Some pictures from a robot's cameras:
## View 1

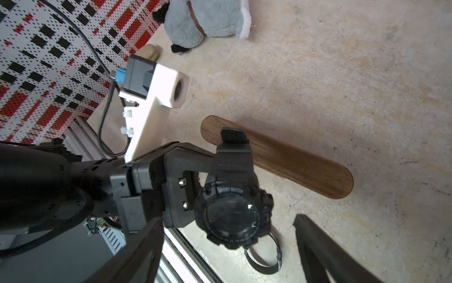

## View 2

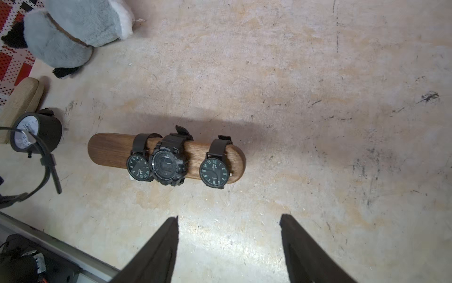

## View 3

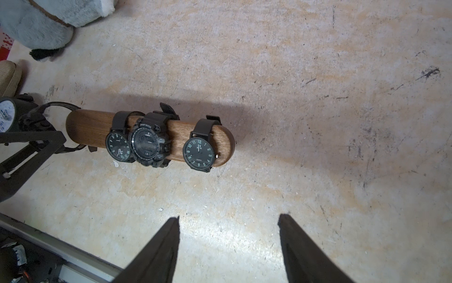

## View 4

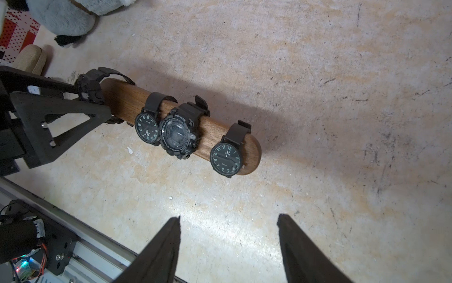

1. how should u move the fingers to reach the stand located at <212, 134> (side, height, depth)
left: 2.0 cm, up: 0.5 cm, forward: 11.7 cm
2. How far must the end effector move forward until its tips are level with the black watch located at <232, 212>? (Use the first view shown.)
0.7 cm
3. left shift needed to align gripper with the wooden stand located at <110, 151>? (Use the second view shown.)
yes
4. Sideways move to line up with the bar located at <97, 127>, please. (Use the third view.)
left: 18.6 cm
